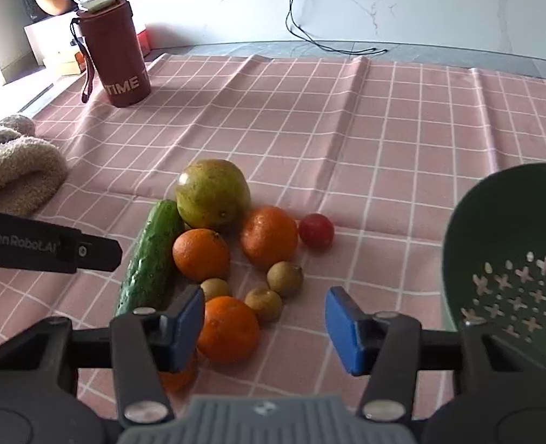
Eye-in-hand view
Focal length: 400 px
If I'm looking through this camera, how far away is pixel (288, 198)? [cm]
35.6 cm

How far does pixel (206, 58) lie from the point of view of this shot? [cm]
62.4 cm

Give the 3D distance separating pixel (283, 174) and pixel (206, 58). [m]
0.348 m

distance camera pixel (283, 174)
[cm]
38.5 cm

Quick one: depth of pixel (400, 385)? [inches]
2.6 in

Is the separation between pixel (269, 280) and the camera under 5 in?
no

